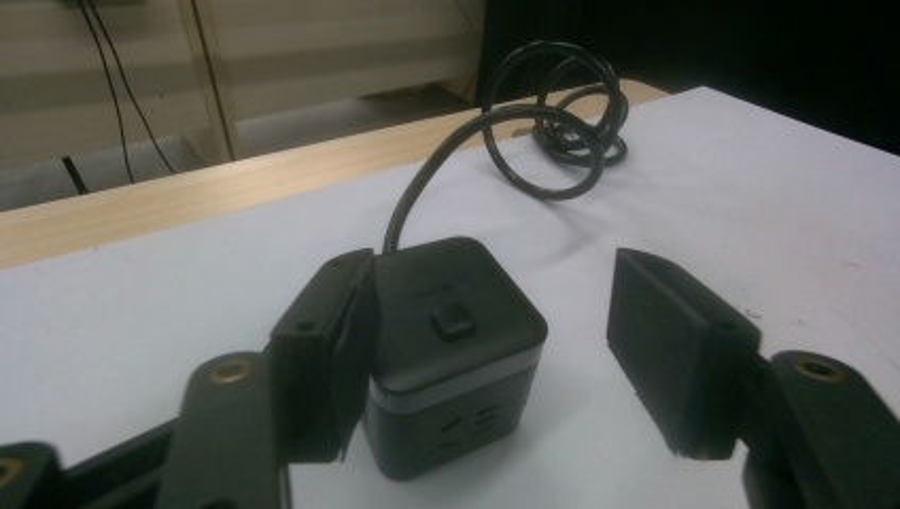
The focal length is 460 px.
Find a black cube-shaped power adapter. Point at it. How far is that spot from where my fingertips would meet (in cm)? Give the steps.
Where the fingertips would meet: at (489, 285), depth ≈ 11.4 cm
Black cube-shaped power adapter: at (463, 327), depth ≈ 14.2 cm
Forward = object depth − fingertip depth = 14.2 − 11.4 = 2.8 cm
Right of the fingertips ≈ -0.5 cm
Down from the fingertips ≈ 1.5 cm
Straight-line distance = √(forward² + right² + down²) = √(2.8² + (-0.5)² + 1.5²) = 3.2 cm
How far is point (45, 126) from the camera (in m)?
1.069
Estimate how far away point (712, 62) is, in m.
0.850
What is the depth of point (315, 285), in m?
0.090
